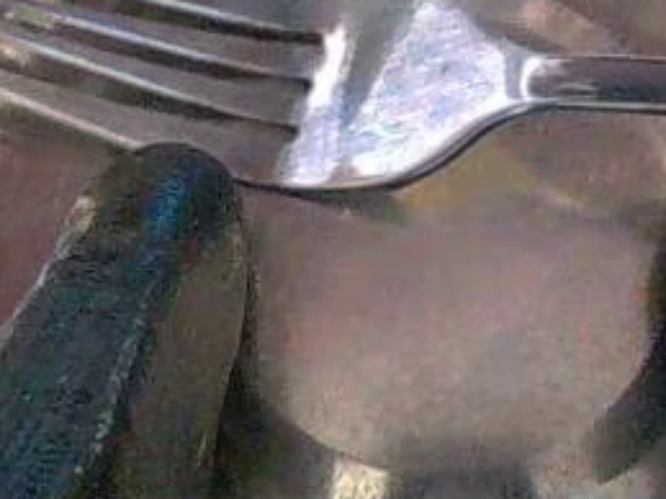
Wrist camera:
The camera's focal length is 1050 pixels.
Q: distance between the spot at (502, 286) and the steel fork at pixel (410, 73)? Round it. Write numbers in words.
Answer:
One inch
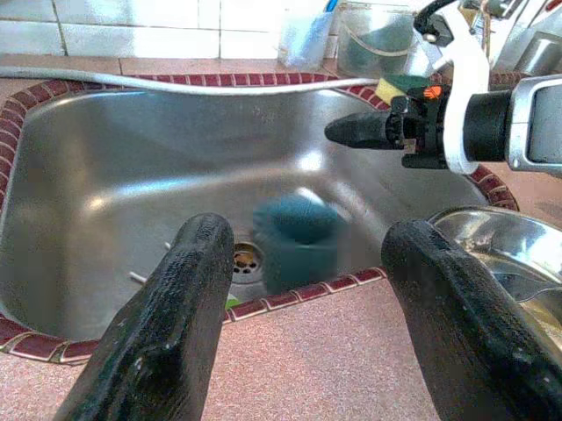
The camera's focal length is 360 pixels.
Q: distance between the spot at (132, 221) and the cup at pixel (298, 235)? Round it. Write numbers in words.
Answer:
Eight inches
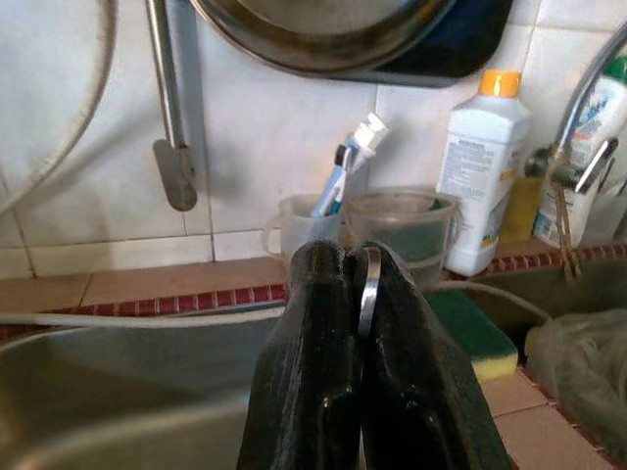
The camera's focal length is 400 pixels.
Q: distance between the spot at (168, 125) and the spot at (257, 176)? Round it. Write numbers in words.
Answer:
Four inches
